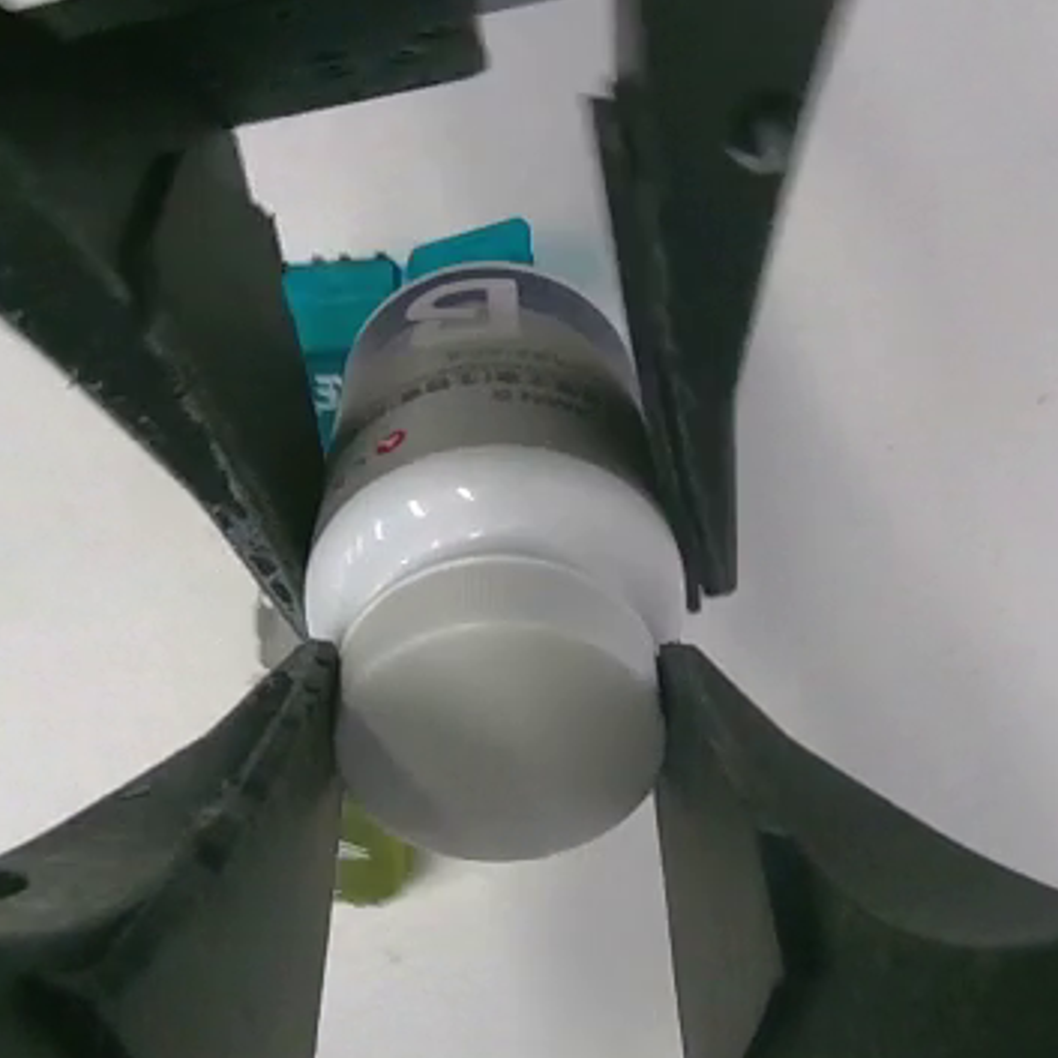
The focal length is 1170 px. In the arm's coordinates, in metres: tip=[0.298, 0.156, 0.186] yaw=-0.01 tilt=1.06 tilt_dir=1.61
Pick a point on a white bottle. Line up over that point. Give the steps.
White bottle: at (493, 585)
Where the gripper would land: (502, 671)
Gap right in the picture: about 0.001 m
Gap up in the picture: about 0.008 m
Picture right, in the arm's axes = (cos(yaw), sin(yaw)) = (cos(-0.01), sin(-0.01)) = (1.000, -0.010)
Picture up, in the arm's axes = (-sin(yaw), cos(yaw)) = (0.010, 1.000)
Move = gap right * picture right + gap up * picture up = 0.001 * (1.000, -0.010) + 0.008 * (0.010, 1.000) = (0.001, 0.008) m
New position = tip + move = (0.298, 0.156) + (0.001, 0.008) = (0.299, 0.164) m
Length of the move = sqrt(0.001^2 + 0.008^2) = 0.008 m
Lined up to begin with (within 0.02 m)? 0.008 < 0.02, so yes
